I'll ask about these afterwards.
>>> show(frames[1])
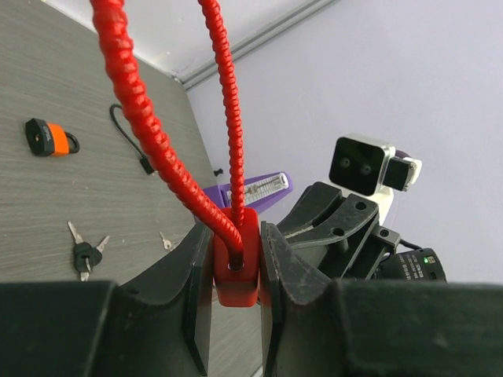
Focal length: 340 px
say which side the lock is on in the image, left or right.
Left.
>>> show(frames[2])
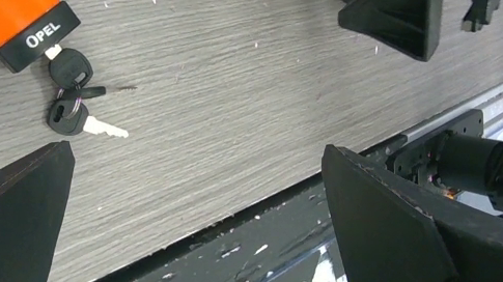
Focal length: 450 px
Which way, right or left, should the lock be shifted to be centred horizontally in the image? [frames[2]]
Right.
